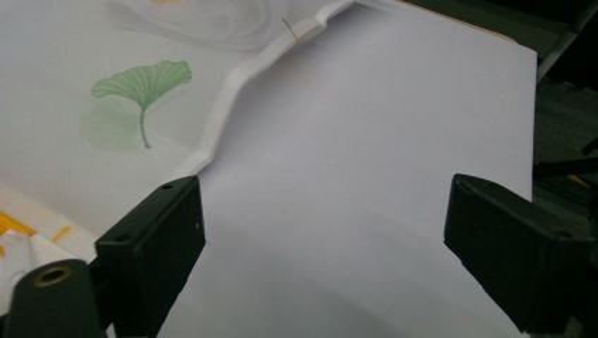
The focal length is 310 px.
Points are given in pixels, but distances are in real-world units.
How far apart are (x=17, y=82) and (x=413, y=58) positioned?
0.29 m

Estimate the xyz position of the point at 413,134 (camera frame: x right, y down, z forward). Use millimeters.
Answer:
(79, -23, 209)

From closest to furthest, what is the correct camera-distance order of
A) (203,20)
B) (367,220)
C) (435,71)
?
(367,220)
(203,20)
(435,71)

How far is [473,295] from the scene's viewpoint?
0.14 m

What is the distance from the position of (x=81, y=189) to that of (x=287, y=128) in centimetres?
11.2

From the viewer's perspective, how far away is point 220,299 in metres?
0.12

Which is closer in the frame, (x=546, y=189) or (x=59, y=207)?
(x=59, y=207)

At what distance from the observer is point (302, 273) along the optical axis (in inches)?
5.26

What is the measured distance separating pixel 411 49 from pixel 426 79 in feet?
0.16

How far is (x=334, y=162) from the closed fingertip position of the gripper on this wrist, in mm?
69

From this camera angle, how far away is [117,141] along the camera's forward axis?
0.16 metres

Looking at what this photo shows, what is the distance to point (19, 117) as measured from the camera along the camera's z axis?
0.527ft

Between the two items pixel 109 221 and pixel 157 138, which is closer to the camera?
pixel 109 221

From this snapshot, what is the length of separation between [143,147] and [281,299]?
10.2 cm

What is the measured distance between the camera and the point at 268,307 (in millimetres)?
122

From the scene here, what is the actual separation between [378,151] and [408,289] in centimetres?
8.6

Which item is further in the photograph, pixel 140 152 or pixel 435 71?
pixel 435 71

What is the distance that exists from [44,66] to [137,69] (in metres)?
0.06

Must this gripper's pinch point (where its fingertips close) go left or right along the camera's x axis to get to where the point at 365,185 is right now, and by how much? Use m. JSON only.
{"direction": "right", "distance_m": 0.029}

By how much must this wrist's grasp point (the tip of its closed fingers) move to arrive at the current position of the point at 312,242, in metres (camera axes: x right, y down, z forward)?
(-0.002, 0.028, 0.032)

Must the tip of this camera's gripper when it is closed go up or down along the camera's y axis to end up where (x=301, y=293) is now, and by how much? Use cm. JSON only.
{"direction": "down", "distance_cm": 4.6}

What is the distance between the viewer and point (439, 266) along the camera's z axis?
0.481 ft

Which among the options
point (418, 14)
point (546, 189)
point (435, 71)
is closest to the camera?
point (435, 71)

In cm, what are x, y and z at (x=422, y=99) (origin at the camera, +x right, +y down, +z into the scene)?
(9.7, -5.4, 23.9)

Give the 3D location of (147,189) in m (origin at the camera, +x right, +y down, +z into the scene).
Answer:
(-0.070, 0.010, 0.142)

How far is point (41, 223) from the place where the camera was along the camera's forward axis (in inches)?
4.84

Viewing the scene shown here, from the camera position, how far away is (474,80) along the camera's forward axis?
0.27 meters
